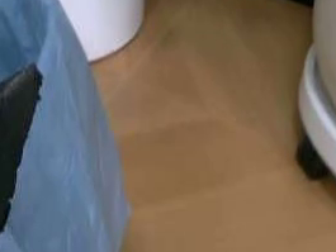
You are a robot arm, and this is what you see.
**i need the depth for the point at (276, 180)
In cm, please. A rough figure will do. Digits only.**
71

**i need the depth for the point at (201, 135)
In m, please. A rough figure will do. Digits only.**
0.77

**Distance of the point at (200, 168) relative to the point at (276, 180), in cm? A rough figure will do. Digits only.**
13

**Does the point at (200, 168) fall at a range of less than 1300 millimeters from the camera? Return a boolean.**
True

